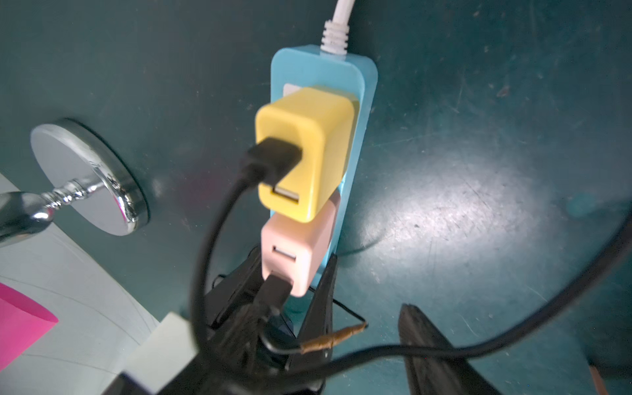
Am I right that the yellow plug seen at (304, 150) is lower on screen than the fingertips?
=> no
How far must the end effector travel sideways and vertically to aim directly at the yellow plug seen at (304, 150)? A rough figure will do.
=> 6 mm to the left, 64 mm up
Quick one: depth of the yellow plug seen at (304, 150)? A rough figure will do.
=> 87 mm
